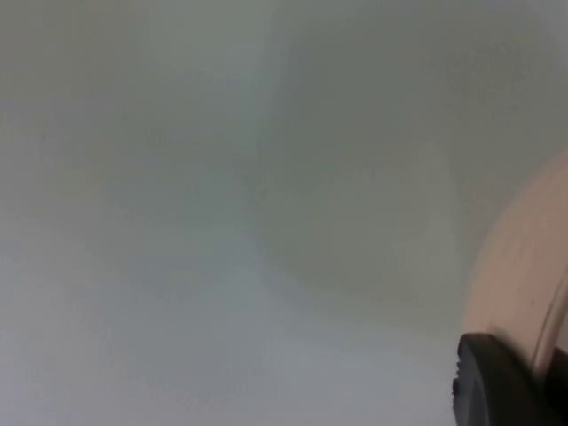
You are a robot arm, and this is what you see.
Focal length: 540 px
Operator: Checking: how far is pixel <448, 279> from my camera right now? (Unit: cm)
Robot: 23.0 cm
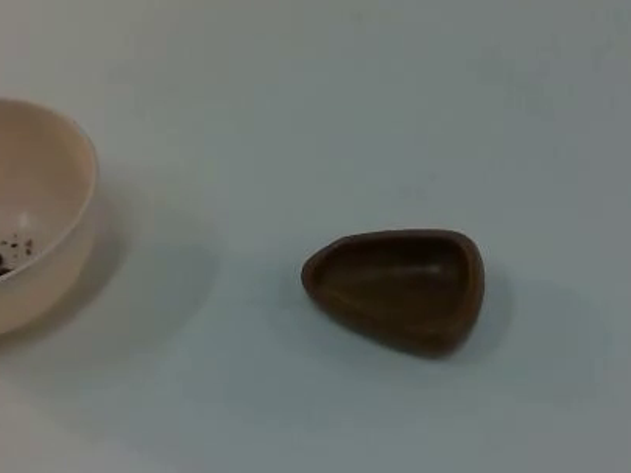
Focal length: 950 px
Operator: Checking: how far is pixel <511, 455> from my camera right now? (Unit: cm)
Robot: 43.4 cm
